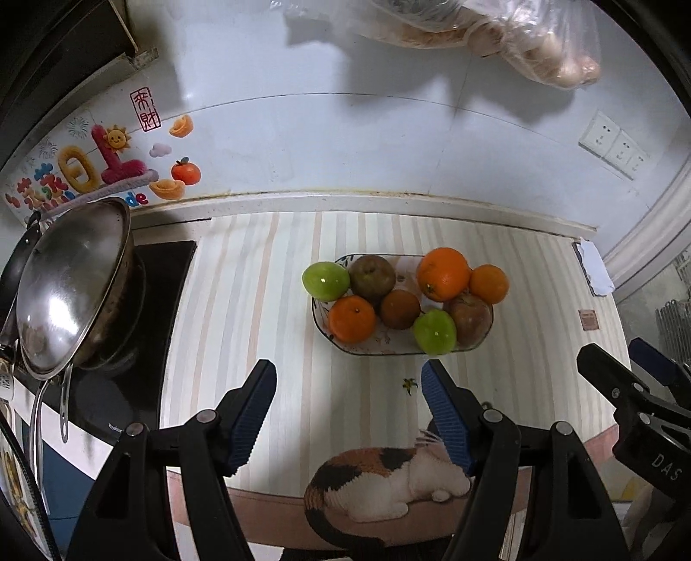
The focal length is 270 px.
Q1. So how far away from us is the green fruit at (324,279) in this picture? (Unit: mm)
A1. ~337 millimeters

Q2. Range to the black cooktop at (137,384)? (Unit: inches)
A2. ~12.2 inches

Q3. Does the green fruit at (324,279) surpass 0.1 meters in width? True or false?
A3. false

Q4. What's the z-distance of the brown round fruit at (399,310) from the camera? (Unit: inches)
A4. ~13.4 inches

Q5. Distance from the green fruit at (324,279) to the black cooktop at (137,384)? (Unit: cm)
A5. ~35.4 centimeters

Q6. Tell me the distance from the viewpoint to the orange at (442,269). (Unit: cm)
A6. ~34.5 centimeters

